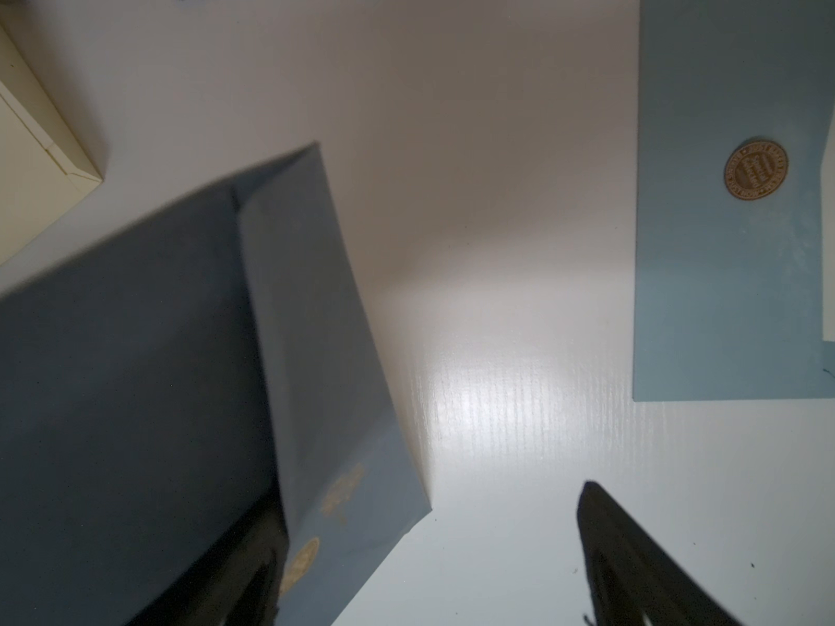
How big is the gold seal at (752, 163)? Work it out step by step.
True size ≈ 2.7 cm
Opposite edges: (743, 145), (768, 194)
Apparent size = sqrt((768 - 743)^2 + (194 - 145)^2) = 55 px
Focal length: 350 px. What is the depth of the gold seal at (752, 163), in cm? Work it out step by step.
Depth = focal length * true size / apparent size = 350 * 2.7 / 55 = 17.2 cm
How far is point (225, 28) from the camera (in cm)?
18.9
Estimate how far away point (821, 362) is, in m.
0.19
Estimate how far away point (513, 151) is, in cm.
18.7
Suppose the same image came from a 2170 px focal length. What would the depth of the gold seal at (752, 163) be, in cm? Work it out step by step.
Depth = focal length * true size / apparent size = 2170 * 2.7 / 55 = 106.5 cm
